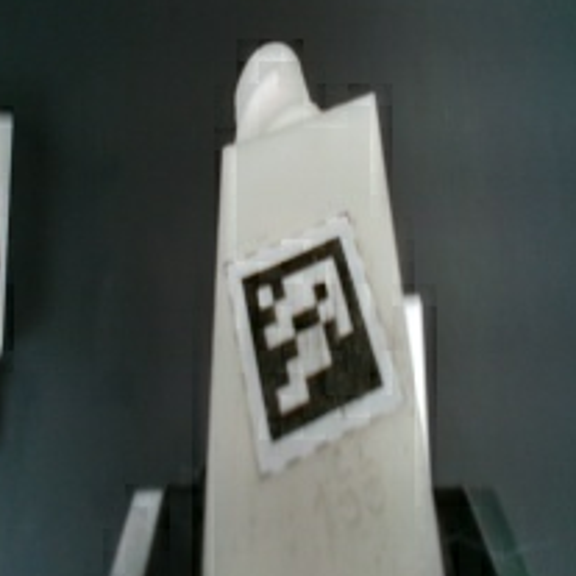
Camera distance of point [76, 279]? Give it in inches.
About 8.2 inches.

Camera distance of point [532, 207]? Give it in inches.
About 9.5 inches.

Camera distance of point [132, 315]? Give it in inches.
About 8.3 inches.

Camera distance of point [82, 538]? Give it in inches.
About 8.2 inches.

Camera distance of point [79, 496]? Give it in inches.
About 8.2 inches.

Camera distance of point [48, 326]? Give it in inches.
About 8.1 inches.

Camera-to-point [20, 407] range? Give it in inches.
The camera is 8.0 inches from point [20, 407].

